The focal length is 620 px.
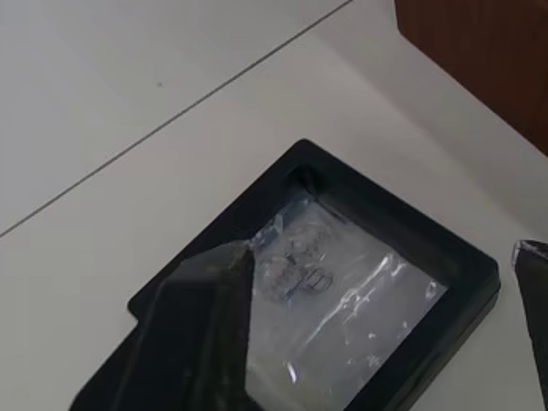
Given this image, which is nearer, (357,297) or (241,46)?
(357,297)

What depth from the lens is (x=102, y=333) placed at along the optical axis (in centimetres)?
19.0

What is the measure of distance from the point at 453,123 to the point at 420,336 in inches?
3.16

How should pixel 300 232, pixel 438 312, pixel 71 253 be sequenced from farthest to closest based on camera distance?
pixel 71 253, pixel 300 232, pixel 438 312

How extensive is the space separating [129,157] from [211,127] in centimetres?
3.1

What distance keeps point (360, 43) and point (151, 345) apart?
0.591 ft

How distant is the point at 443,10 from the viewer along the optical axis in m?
0.183

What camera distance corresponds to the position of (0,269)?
0.215m

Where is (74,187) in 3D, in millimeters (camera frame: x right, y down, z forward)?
(-70, -7, 226)

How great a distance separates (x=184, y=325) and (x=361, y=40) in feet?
0.584

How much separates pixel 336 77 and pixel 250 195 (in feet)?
0.218

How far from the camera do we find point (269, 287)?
169mm

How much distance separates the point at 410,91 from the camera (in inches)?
8.13

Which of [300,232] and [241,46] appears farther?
[241,46]

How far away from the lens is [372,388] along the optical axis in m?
0.140

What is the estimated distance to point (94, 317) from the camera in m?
0.194

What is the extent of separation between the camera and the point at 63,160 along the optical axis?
236 millimetres

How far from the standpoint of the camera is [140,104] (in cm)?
24.1

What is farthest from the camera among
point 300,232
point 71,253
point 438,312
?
point 71,253

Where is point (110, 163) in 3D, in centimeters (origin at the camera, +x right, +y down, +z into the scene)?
(-5.8, -1.5, 22.8)

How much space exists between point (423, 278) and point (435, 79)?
0.268 ft

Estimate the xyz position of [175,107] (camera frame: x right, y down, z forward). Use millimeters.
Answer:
(-36, -37, 235)
